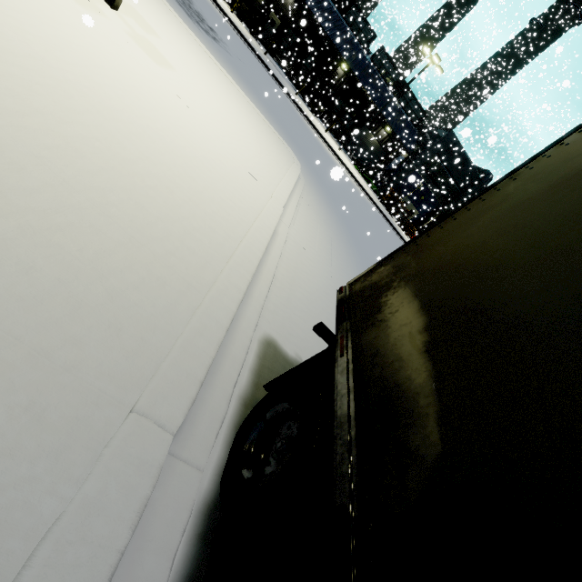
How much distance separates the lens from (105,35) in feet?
14.5

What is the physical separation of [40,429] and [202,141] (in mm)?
4737

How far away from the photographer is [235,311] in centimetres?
302

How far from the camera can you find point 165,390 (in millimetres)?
2002

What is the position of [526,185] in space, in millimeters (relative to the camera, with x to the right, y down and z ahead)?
(1715, -770, 2115)

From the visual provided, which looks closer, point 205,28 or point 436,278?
point 436,278

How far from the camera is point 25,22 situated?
3.14 m

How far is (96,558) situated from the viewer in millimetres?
1321

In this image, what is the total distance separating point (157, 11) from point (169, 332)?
9.29m

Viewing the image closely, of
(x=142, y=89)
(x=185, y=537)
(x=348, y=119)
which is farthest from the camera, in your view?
(x=348, y=119)

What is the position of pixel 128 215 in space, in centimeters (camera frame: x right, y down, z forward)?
(-150, -69, 269)

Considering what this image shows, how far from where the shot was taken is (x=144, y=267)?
2.49m

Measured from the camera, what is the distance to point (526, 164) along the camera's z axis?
229 cm

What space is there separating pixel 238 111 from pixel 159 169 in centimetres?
551

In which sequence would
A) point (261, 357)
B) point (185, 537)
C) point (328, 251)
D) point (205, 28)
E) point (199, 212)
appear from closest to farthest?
point (185, 537)
point (261, 357)
point (199, 212)
point (328, 251)
point (205, 28)

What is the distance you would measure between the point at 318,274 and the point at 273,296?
2.19 m

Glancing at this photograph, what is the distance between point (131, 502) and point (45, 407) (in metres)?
0.67

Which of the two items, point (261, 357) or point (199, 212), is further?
point (199, 212)

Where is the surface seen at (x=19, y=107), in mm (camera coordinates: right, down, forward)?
(-2281, -1540, 2445)

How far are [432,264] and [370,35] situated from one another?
48440 millimetres

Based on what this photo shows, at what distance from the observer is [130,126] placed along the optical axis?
3.53 meters

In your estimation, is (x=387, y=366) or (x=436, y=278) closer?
(x=387, y=366)

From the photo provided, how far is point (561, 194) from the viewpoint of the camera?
181 cm
